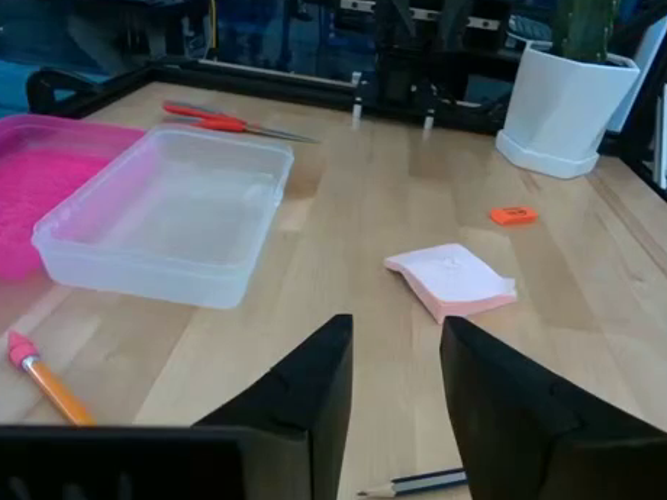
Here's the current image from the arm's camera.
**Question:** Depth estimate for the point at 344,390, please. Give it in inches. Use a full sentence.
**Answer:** The distance between the camera and the point at 344,390 comes out to 3.3 inches.

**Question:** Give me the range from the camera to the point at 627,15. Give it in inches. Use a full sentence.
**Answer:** From the look of it, the point at 627,15 is 24.9 inches from the camera.

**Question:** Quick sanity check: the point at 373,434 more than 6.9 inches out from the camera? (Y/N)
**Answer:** Y.

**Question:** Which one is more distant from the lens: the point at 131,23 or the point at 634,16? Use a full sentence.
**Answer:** Depth comparison of the point at 131,23 and the point at 634,16: the farther is the point at 131,23.

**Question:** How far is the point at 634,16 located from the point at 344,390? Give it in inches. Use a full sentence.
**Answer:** The Euclidean distance from the point at 634,16 to the point at 344,390 measures 30.1 inches.

